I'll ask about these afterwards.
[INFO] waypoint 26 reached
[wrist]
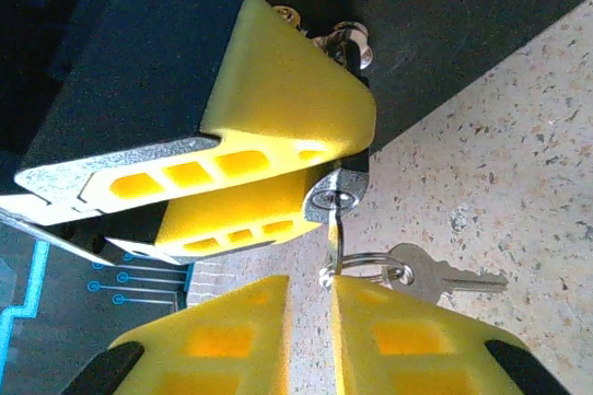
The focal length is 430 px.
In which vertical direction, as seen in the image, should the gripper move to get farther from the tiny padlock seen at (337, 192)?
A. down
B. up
A.
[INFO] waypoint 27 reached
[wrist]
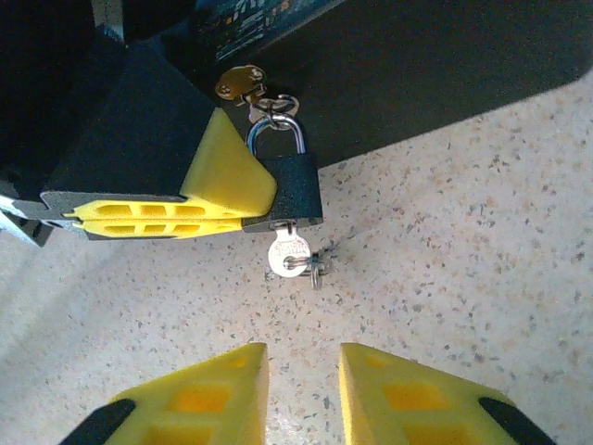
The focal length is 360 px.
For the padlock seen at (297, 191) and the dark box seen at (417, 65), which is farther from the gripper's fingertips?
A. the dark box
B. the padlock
A.
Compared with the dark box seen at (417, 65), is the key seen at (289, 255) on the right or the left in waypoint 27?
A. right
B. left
B.
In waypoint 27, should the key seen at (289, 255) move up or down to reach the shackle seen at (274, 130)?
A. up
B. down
A.
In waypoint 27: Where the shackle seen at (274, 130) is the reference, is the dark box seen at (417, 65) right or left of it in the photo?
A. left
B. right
B.
